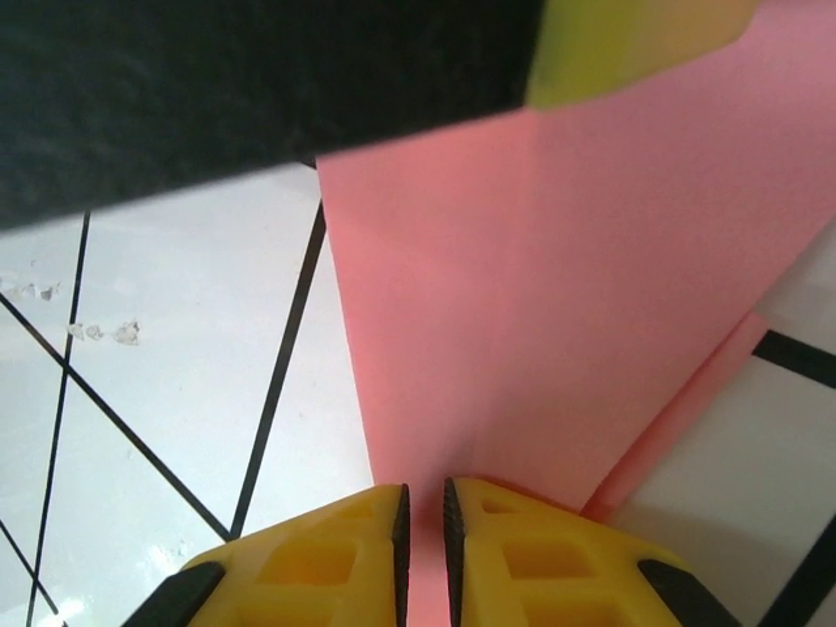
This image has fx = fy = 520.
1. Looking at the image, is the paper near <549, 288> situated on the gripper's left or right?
right
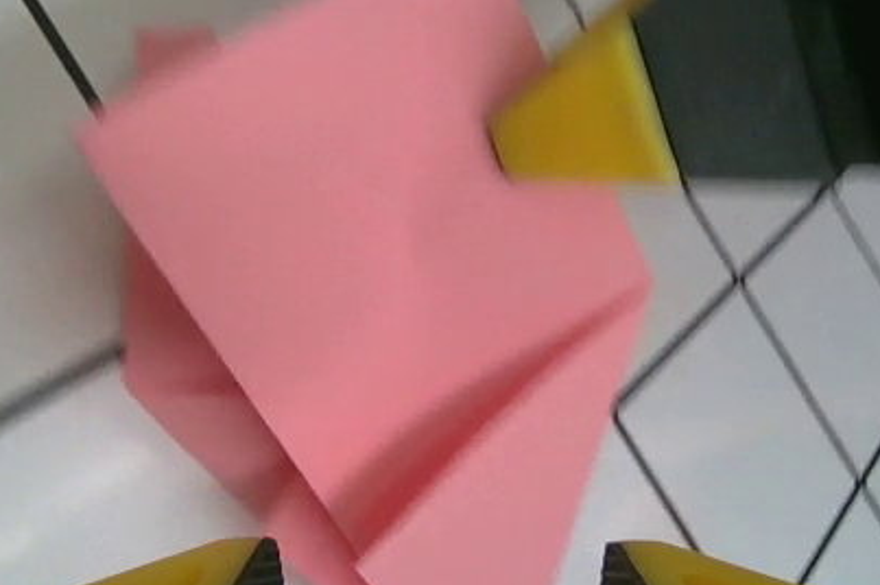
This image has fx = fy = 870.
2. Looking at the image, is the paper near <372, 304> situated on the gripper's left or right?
left
